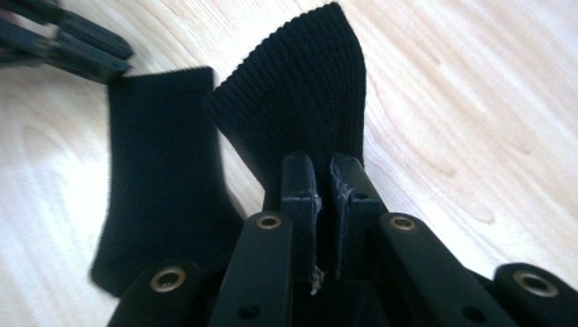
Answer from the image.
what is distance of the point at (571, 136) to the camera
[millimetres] 241 mm
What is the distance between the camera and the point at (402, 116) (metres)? 0.230 m
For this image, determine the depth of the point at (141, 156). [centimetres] 19.9 cm
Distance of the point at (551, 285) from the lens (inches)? 2.1 in
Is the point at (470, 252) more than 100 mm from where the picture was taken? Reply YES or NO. YES
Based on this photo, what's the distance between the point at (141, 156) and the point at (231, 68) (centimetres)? 9.1 cm
